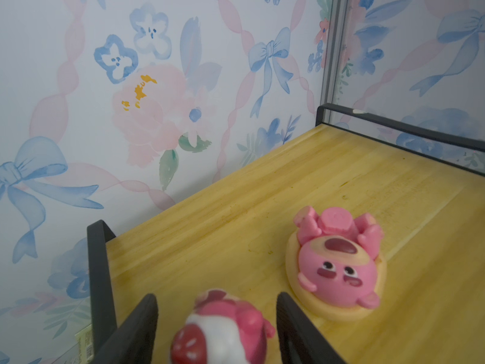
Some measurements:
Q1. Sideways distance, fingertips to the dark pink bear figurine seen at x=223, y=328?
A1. Right 3 mm

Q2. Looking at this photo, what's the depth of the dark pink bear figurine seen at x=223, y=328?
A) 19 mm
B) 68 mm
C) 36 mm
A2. B) 68 mm

